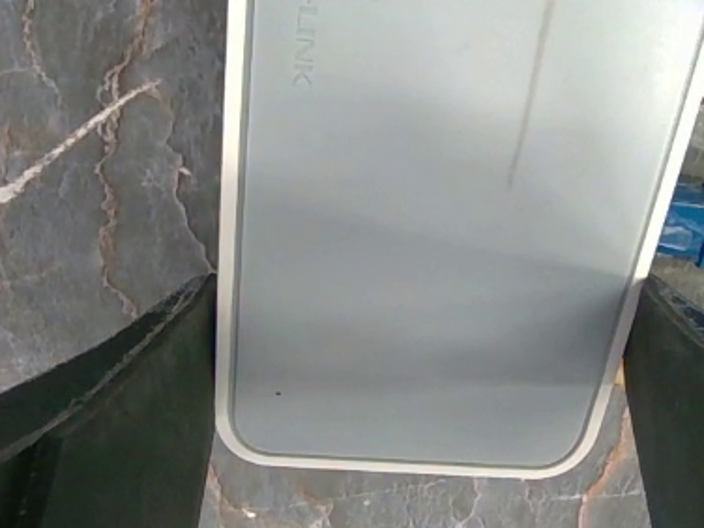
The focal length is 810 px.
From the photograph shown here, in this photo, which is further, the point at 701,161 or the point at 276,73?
the point at 701,161

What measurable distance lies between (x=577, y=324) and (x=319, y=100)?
5.8 centimetres

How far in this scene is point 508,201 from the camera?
0.122m

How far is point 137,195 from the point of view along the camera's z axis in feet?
0.488

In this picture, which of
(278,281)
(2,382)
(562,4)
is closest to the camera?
(562,4)

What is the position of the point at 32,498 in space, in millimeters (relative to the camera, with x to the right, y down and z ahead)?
(-29, 21, 80)

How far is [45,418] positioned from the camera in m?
0.089

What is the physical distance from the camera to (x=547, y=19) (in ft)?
0.353

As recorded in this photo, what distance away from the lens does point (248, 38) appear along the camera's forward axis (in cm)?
11.0

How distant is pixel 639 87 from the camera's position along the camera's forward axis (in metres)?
0.112

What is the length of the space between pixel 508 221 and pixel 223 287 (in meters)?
0.046

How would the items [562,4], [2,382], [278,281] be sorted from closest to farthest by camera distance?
1. [562,4]
2. [278,281]
3. [2,382]

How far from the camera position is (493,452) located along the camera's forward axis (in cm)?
15.1

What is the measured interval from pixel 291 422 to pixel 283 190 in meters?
0.045

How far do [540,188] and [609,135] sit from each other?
0.51 inches

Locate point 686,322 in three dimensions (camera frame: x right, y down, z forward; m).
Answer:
(0.048, 0.009, 0.114)

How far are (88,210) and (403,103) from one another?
66 mm

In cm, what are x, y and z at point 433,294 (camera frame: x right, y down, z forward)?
(1.3, 0.5, 13.2)

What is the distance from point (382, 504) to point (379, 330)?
0.229 feet

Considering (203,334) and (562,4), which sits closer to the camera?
(562,4)

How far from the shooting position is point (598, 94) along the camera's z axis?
11.3 cm

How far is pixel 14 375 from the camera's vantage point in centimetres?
17.1

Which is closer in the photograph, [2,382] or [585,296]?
[585,296]
